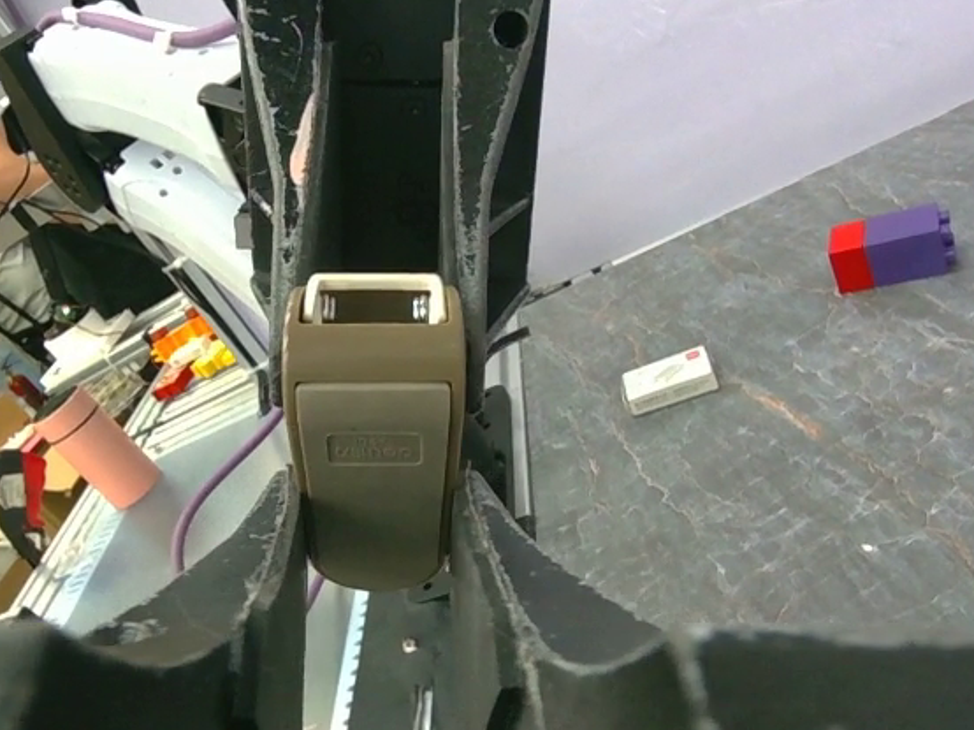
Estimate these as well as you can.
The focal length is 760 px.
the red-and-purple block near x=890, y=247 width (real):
4.2 cm.
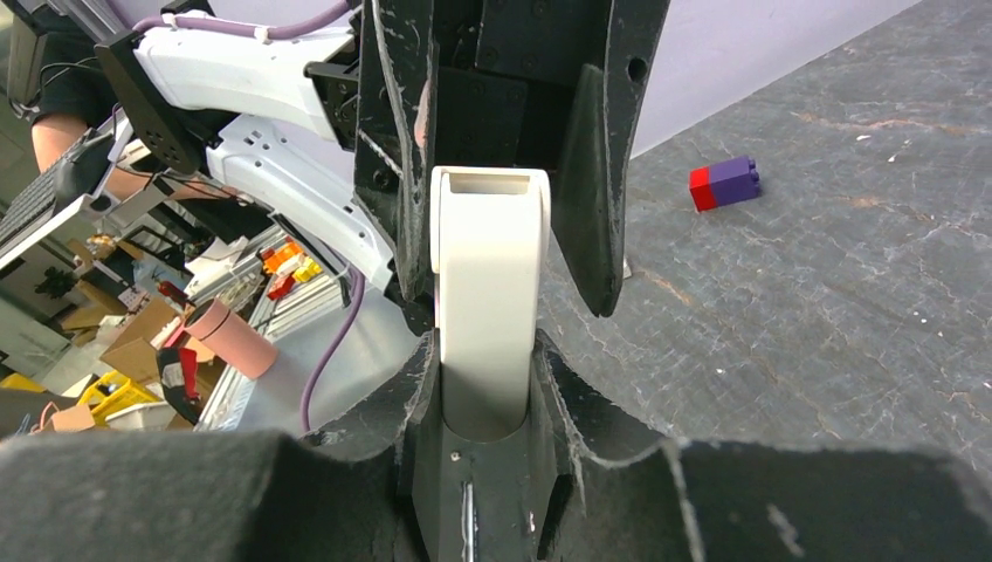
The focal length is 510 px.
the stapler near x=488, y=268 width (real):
2.3 cm.
